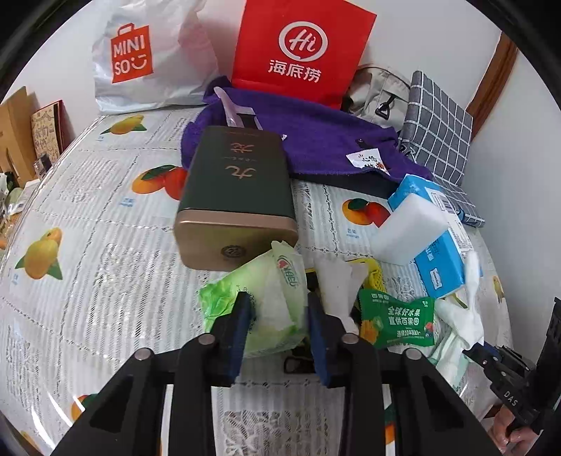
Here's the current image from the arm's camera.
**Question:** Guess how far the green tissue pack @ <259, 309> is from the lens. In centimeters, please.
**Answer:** 11.4 centimeters

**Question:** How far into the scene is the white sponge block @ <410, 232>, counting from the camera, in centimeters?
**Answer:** 17.7 centimeters

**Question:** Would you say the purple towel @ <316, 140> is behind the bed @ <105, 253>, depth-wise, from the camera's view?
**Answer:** Yes

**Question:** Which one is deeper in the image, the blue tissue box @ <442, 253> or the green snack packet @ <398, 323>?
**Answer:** The blue tissue box

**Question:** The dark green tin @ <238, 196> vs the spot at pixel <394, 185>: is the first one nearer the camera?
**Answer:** Yes

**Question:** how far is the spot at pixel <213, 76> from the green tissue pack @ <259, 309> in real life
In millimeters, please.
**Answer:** 403 millimeters

